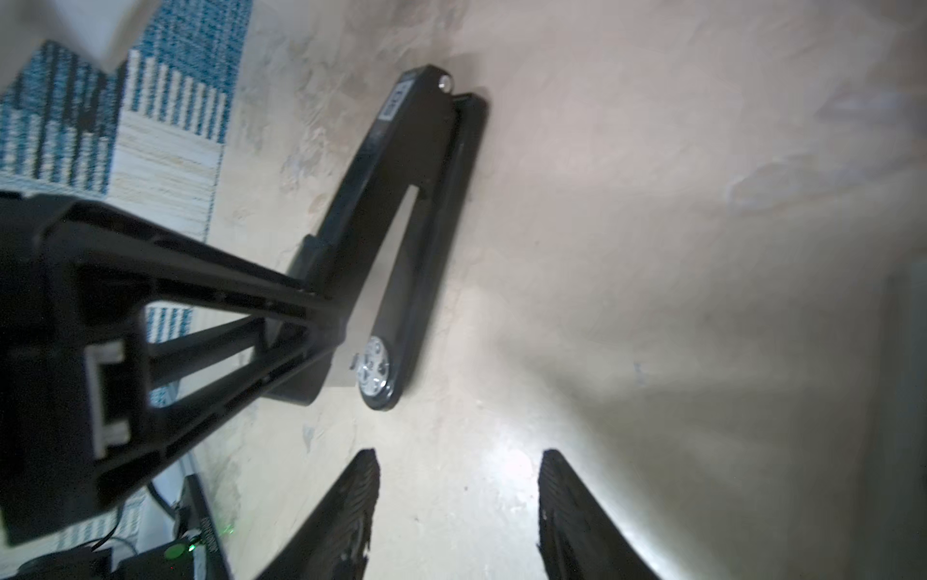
**I'm trying to aim at the black stapler located at (431, 201) — tell me the sideways and up/down shift.
1) 11 millimetres to the left; 51 millimetres down
2) 11 millimetres to the left; 51 millimetres up**
2)

**Along the approach direction, how far must the gripper still advance to reach the round silver plate located at (373, 373)?
1) 330 millimetres
2) 699 millimetres
3) 73 millimetres
4) 156 millimetres**
3)

**camera to the black stapler located at (431, 201) distance pls
1) 156 millimetres
2) 474 millimetres
3) 272 millimetres
4) 89 millimetres**
1)

**Relative to my fingertips, how far to the side is the round silver plate located at (373, 373)?
1) 43 millimetres to the right
2) 43 millimetres to the left**
2)

